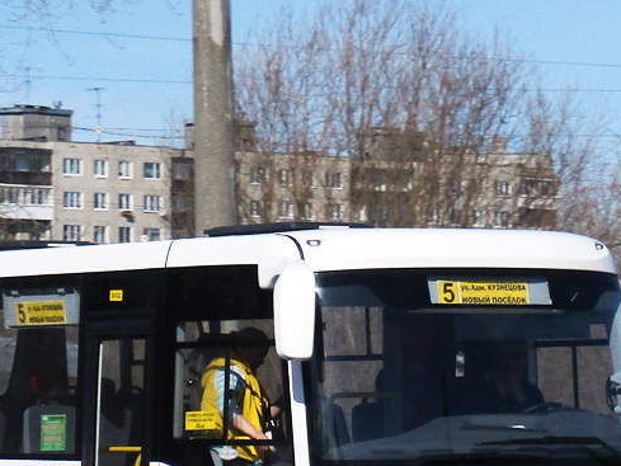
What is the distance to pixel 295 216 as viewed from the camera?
36.0 m

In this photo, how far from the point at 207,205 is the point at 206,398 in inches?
228

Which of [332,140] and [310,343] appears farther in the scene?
[332,140]

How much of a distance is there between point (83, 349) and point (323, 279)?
2.11 metres

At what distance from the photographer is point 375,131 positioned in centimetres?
3679

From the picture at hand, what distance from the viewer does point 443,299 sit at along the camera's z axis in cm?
1058

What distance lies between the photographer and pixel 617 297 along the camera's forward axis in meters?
11.3

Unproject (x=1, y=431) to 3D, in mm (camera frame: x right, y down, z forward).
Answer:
(-1953, 1253, 12327)

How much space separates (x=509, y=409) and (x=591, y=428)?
522mm

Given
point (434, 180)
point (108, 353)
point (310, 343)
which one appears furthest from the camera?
point (434, 180)

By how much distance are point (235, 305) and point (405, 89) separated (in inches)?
1053

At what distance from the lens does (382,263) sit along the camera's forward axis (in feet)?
34.5

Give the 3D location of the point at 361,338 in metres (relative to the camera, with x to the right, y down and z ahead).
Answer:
(0.27, 0.56, 10.35)

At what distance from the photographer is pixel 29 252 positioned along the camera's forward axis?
12.5 meters

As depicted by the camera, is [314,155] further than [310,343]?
Yes

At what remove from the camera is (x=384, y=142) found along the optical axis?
3656 centimetres

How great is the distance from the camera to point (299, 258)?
1045 cm

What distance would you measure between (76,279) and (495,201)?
24871 millimetres

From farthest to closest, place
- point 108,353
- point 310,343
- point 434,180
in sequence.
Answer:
1. point 434,180
2. point 108,353
3. point 310,343

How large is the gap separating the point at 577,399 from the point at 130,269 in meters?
2.78

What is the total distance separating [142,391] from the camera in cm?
1131

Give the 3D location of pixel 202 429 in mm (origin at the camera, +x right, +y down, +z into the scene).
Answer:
(-597, 1090, 10831)
